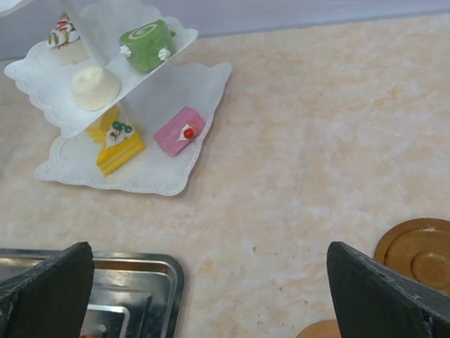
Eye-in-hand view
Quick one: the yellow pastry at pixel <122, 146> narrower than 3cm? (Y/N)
N.

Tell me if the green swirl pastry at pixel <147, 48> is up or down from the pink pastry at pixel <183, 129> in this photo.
Up.

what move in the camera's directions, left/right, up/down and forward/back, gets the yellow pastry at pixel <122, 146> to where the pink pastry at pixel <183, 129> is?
Right by 8.6cm, then up by 2.0cm, then back by 1.8cm.

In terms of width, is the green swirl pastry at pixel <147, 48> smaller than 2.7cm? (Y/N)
N.

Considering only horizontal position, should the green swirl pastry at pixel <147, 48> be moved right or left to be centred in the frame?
Right.

